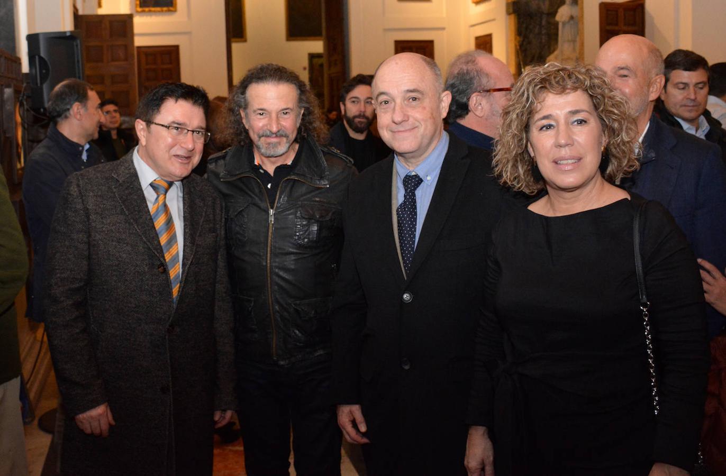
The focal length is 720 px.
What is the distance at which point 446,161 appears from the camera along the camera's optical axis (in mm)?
2705

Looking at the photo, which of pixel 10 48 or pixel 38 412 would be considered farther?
pixel 10 48

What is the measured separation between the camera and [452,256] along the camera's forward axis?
255 cm

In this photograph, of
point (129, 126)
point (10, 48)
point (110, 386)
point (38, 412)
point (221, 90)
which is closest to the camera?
point (110, 386)

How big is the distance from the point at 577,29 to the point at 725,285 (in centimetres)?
1041

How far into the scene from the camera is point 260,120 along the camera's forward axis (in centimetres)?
309

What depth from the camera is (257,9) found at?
815 inches

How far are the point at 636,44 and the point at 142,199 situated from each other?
2.26 meters

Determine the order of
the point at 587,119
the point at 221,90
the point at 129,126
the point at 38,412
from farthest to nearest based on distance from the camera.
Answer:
the point at 221,90 → the point at 129,126 → the point at 38,412 → the point at 587,119

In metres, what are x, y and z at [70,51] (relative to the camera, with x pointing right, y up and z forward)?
(-2.60, 1.66, 6.44)

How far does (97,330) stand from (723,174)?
251cm

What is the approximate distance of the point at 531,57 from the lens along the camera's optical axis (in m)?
13.5

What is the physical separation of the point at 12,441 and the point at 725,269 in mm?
2903

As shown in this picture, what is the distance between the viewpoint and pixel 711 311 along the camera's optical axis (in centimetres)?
289

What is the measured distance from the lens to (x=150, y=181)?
2875 mm

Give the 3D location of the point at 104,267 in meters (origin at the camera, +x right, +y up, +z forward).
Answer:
(-0.98, -0.11, 2.73)

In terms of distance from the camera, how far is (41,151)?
4.68 m

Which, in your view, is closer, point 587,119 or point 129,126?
point 587,119

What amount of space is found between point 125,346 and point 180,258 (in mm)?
392

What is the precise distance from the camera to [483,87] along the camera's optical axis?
3730 mm

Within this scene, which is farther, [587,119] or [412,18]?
[412,18]

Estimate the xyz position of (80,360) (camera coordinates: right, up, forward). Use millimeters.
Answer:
(-1050, -456, 2693)

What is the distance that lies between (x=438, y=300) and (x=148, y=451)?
1.29 metres
